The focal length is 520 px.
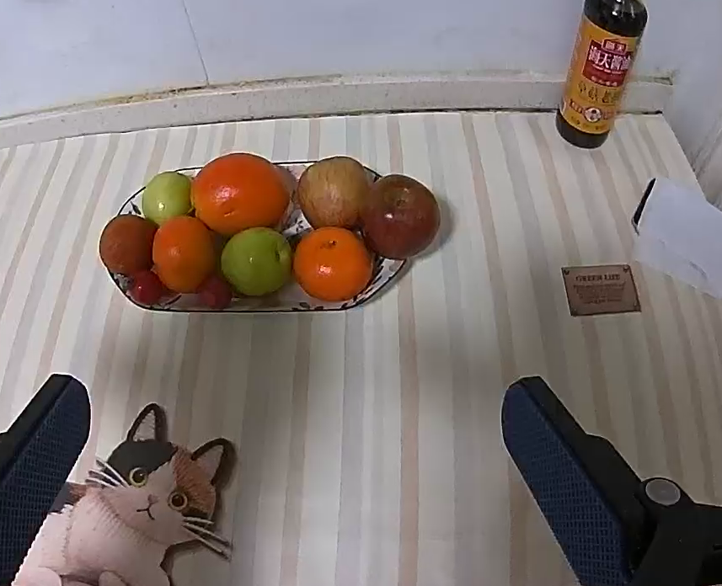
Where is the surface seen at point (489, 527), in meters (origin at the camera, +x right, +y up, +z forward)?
(0.096, -0.170, 0.343)

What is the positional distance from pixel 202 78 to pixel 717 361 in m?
0.58

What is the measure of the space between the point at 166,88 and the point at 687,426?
60.4 centimetres

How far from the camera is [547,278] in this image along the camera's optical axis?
17.15 inches

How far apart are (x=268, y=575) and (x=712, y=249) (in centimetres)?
47.1

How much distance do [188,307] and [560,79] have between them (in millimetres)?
439

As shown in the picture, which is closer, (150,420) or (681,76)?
(150,420)

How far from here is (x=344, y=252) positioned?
1.275ft

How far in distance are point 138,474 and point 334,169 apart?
0.949 feet

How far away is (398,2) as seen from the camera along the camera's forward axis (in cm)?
42.6

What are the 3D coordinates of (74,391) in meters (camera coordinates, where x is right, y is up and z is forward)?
(-0.061, -0.023, 0.100)

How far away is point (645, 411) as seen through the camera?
376mm

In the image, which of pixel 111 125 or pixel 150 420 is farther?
pixel 111 125

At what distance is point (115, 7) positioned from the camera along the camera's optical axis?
0.40 meters

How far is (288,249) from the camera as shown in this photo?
40.1 cm

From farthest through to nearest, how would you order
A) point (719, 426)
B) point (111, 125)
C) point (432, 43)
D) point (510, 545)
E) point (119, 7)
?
1. point (111, 125)
2. point (432, 43)
3. point (119, 7)
4. point (719, 426)
5. point (510, 545)

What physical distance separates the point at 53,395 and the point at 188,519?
29.9 centimetres

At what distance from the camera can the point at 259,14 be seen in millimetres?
430

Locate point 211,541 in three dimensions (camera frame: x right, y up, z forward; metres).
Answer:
(-0.102, -0.185, 0.339)

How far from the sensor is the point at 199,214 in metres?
0.41

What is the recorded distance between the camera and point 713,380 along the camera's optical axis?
0.38 m

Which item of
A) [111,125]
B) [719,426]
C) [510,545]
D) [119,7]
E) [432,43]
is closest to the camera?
[510,545]

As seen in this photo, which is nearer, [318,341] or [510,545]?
[510,545]
